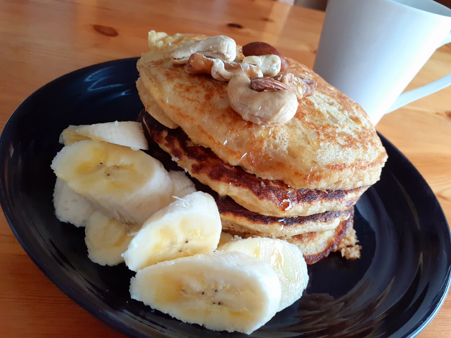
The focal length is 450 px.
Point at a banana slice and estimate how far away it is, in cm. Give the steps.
Pixel: (211, 290)
Opposite edges: (130, 285), (280, 295)
Apparent size = sqrt((280 - 130)^2 + (295 - 285)^2) = 150 px
True size ≈ 5.0 cm
Depth = focal length * true size / apparent size = 450 * 5.0 / 150 = 15.0 cm
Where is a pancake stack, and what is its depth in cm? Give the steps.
Pixel: (263, 157)
Opposite edges: (136, 81), (353, 204)
Apparent size = sqrt((353 - 136)^2 + (204 - 81)^2) = 249 px
True size ≈ 9.8 cm
Depth = focal length * true size / apparent size = 450 * 9.8 / 249 = 17.7 cm
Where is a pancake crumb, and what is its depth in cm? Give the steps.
Pixel: (350, 246)
Opposite edges: (349, 259), (351, 229)
Apparent size = sqrt((351 - 349)^2 + (259 - 229)^2) = 30 px
True size ≈ 1.4 cm
Depth = focal length * true size / apparent size = 450 * 1.4 / 30 = 21.0 cm
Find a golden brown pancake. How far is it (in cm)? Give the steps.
Pixel: (263, 149)
Opposite edges: (140, 75), (380, 169)
Apparent size = sqrt((380 - 140)^2 + (169 - 75)^2) = 258 px
True size ≈ 9.9 cm
Depth = focal length * true size / apparent size = 450 * 9.9 / 258 = 17.3 cm
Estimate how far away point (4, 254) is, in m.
0.16
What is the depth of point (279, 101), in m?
0.16
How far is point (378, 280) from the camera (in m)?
0.19
